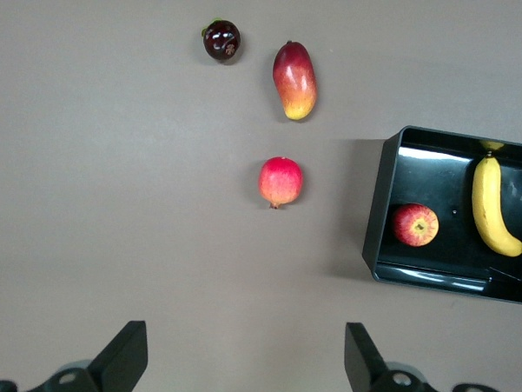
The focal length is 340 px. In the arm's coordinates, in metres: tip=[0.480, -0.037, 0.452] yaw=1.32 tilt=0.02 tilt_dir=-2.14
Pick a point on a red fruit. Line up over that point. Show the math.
Red fruit: at (280, 182)
Spot straight below the gripper: (267, 226)
Gap right in the picture ≈ 0.024 m
Gap up in the picture ≈ 0.079 m
Picture right, in the arm's axes = (cos(yaw), sin(yaw)) = (cos(1.32), sin(1.32)) = (0.248, 0.969)
Picture up, in the arm's axes = (-sin(yaw), cos(yaw)) = (-0.969, 0.248)
Move = gap right * picture right + gap up * picture up = 0.024 * (0.248, 0.969) + 0.079 * (-0.969, 0.248) = (-0.071, 0.043) m
New position = tip + move = (0.480, -0.037) + (-0.071, 0.043) = (0.409, 0.006) m
Distance to move = sqrt((-0.071)^2 + 0.043^2) = 0.083 m
Already lined up (within 0.02 m)? 0.083 >= 0.02, so no
